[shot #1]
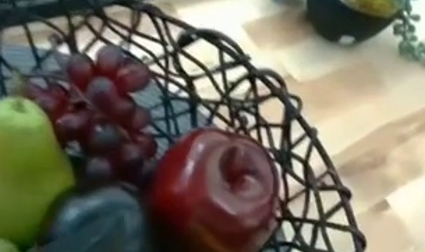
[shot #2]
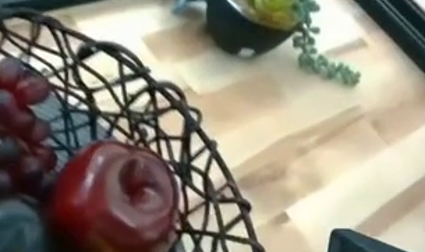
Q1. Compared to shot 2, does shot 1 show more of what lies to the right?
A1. no

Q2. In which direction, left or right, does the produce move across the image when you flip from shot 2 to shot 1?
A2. right

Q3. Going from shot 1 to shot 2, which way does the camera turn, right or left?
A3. right

